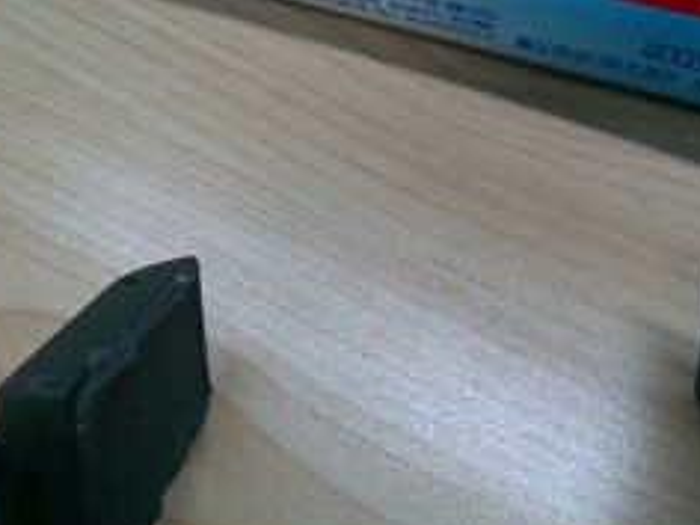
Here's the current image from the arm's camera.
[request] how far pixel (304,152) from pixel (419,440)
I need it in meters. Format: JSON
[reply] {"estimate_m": 0.060}
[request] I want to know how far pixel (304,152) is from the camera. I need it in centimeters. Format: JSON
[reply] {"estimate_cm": 12.8}
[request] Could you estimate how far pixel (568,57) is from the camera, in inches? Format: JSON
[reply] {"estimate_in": 4.7}
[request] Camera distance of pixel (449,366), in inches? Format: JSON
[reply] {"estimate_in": 4.1}
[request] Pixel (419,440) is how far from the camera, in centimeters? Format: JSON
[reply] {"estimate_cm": 10.0}
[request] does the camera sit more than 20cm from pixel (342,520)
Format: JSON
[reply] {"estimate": false}
